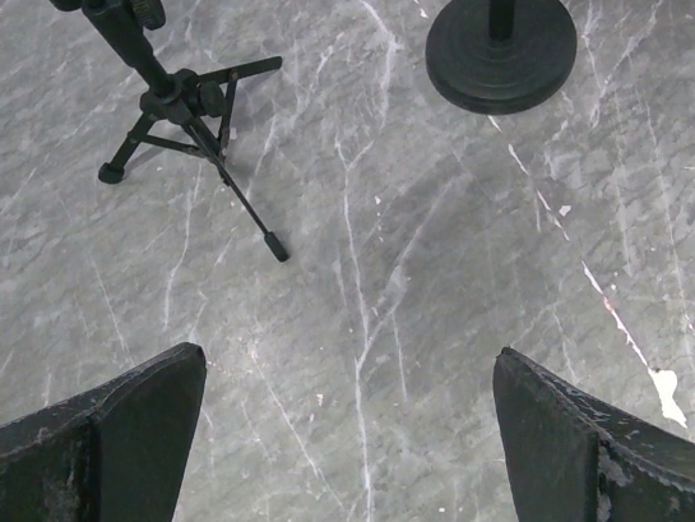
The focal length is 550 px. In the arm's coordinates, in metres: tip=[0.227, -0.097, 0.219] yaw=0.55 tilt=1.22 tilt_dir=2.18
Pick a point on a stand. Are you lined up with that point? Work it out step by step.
Stand: at (504, 35)
Going straight down, the gripper lands at: (412, 427)
Gap right in the picture ≈ 0.071 m
Gap up in the picture ≈ 0.269 m
Picture right, in the arm's axes = (cos(yaw), sin(yaw)) = (cos(0.55), sin(0.55)) = (0.853, 0.523)
Picture up, in the arm's axes = (-sin(yaw), cos(yaw)) = (-0.523, 0.853)
Move = gap right × picture right + gap up × picture up = 0.071 × (0.853, 0.523) + 0.269 × (-0.523, 0.853) = (-0.080, 0.267) m
New position = tip + move = (0.227, -0.097) + (-0.080, 0.267) = (0.147, 0.170) m
Distance to move = √((-0.080)² + 0.267²) = 0.279 m
Lined up (within 0.02 m)? 0.279 ≥ 0.02, so no
